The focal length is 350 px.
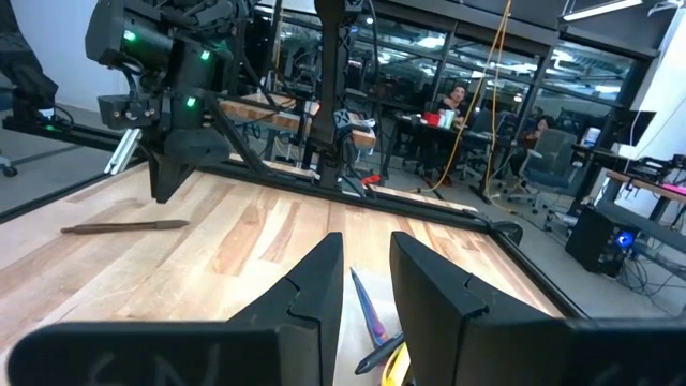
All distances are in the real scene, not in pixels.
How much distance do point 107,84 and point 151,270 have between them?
4012 millimetres

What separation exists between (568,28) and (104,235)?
488.1 centimetres

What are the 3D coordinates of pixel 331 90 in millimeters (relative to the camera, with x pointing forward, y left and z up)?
(636, 17, 181)

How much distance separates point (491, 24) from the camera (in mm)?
3764

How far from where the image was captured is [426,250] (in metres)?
0.090

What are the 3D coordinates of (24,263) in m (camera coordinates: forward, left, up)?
(0.347, 0.317, -0.073)

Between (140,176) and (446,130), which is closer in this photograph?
(140,176)

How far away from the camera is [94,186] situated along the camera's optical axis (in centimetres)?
53.9

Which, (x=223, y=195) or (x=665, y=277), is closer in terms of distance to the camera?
(x=223, y=195)

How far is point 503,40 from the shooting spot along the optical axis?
3.876 metres

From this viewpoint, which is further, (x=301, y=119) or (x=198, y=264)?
(x=301, y=119)

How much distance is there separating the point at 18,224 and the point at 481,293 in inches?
20.63

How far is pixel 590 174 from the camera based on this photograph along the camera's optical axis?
11.585ft

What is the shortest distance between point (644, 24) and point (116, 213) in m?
5.322

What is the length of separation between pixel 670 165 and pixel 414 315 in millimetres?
4063

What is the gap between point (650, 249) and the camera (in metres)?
2.838

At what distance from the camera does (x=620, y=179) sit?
315.2 cm

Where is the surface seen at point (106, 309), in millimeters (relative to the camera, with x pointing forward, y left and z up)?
(316, 214, -109)

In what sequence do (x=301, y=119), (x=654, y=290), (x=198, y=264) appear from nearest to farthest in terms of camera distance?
1. (x=198, y=264)
2. (x=301, y=119)
3. (x=654, y=290)

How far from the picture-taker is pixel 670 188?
2645 millimetres

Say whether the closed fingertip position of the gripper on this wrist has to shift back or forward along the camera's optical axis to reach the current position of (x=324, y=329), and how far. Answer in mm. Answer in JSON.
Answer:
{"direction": "back", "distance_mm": 46}

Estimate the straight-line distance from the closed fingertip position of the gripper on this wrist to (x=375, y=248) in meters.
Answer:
0.463

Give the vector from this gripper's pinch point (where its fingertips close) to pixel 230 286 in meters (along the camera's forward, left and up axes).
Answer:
(0.280, 0.133, -0.089)

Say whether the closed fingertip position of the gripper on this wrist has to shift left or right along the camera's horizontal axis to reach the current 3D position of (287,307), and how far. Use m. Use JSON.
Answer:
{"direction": "left", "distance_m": 0.020}

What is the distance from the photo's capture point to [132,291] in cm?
34.6

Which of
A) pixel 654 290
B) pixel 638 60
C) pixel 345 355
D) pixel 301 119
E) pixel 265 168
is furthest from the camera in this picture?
pixel 638 60

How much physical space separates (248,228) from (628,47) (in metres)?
5.043
